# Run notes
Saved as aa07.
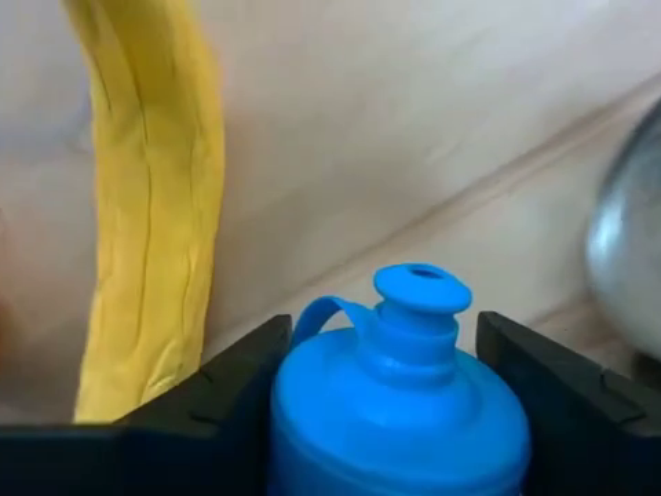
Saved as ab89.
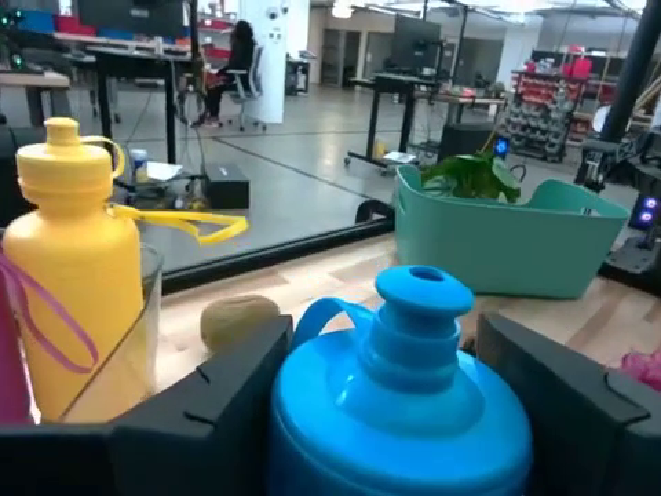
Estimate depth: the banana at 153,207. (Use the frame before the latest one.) approximately 13.2 cm
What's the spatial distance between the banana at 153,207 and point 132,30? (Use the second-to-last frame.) approximately 4.9 cm
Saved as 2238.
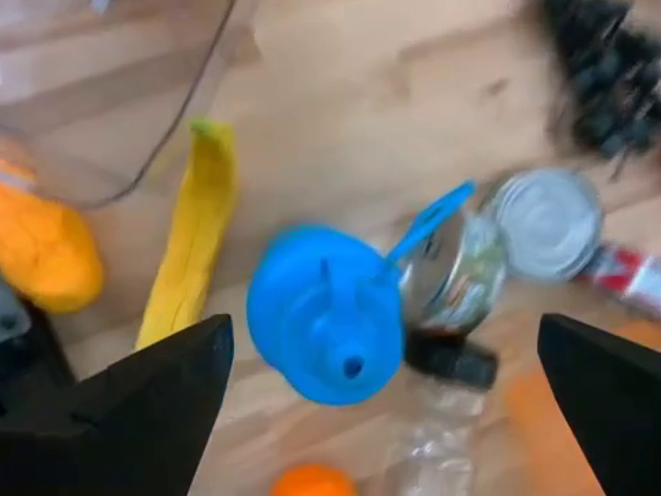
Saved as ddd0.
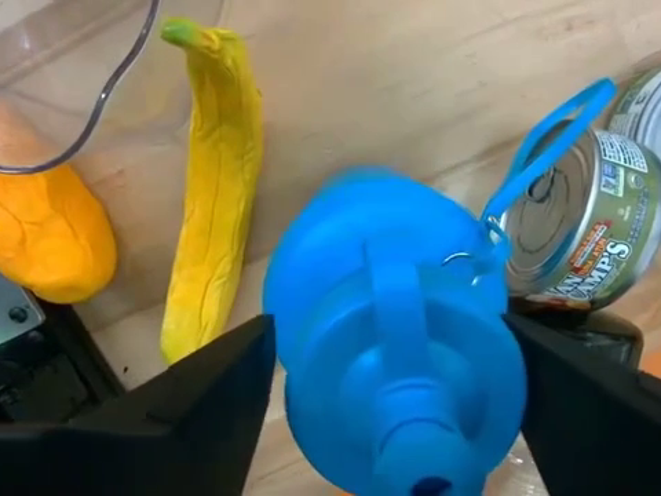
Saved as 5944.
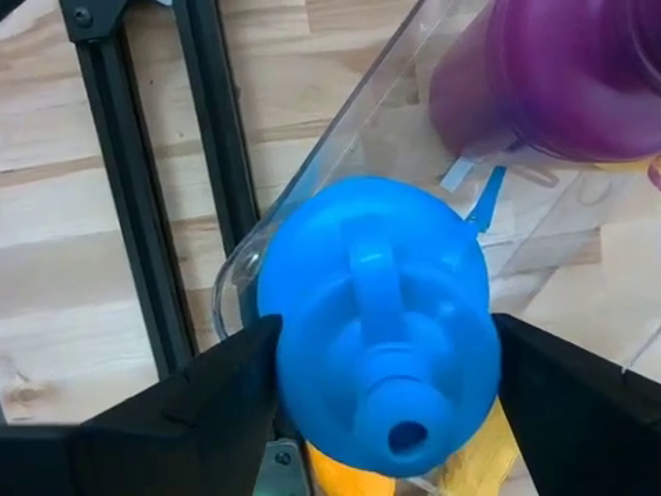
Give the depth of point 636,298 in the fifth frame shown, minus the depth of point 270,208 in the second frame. -313.0 cm
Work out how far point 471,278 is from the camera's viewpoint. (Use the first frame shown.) approximately 16.4 cm
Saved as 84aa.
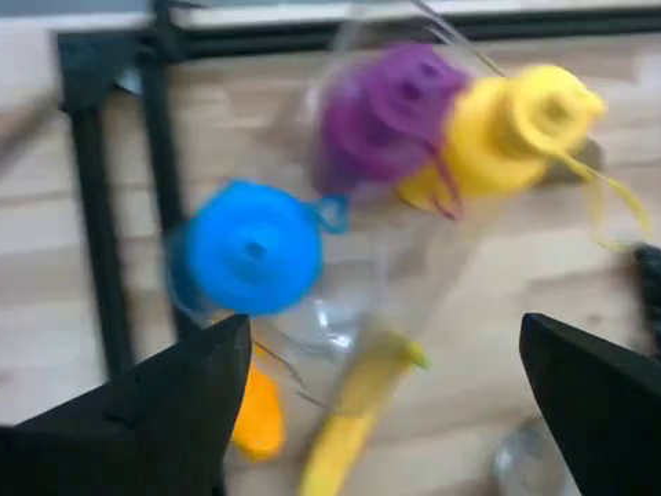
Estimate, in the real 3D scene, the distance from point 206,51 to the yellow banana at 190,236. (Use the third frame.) approximately 12.9 cm
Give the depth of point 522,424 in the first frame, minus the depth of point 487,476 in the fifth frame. -19.1 cm
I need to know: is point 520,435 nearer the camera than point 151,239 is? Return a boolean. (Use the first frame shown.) true
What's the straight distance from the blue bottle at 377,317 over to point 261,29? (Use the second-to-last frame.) approximately 22.4 cm
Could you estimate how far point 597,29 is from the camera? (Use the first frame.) approximately 14.8 cm
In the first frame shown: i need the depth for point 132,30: approximately 10.1 cm
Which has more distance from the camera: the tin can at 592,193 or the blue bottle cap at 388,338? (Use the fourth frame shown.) the tin can
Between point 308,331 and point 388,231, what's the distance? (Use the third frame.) approximately 19.6 cm
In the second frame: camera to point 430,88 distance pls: approximately 467.5 cm
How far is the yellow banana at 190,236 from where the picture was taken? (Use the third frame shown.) approximately 30.1 cm
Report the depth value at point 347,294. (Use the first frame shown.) approximately 16.4 cm
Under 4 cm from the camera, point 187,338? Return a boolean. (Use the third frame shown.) false
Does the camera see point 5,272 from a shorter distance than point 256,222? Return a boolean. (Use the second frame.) true
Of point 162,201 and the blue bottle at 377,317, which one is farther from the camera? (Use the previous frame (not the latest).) point 162,201
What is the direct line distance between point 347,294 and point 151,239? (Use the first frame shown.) approximately 7.0 cm
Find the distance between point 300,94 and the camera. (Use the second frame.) approximately 671.1 cm
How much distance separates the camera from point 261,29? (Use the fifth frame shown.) approximately 25.1 cm
